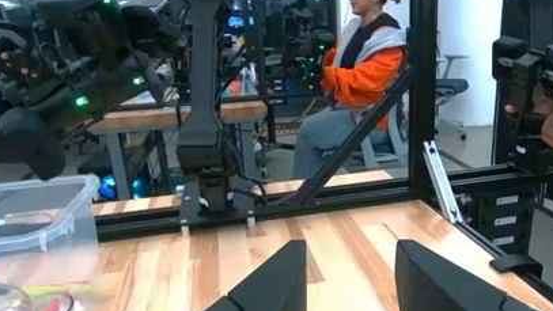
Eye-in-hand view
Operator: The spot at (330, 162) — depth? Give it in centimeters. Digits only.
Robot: 73.3
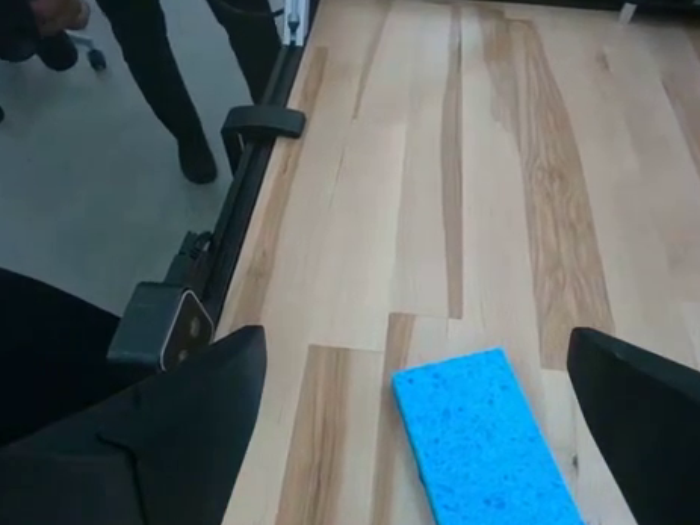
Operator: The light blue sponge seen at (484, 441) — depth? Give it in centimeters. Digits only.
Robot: 24.3
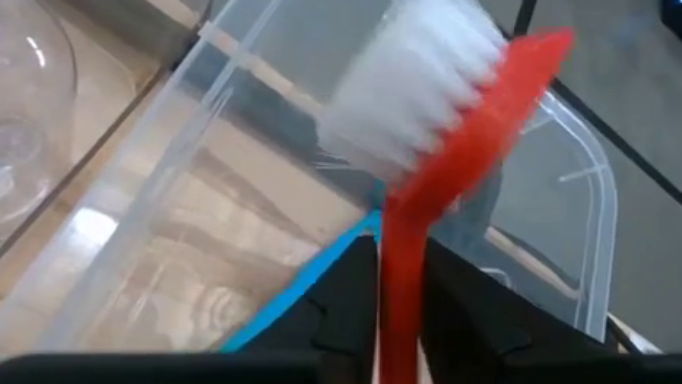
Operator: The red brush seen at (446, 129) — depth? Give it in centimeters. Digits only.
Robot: 8.9
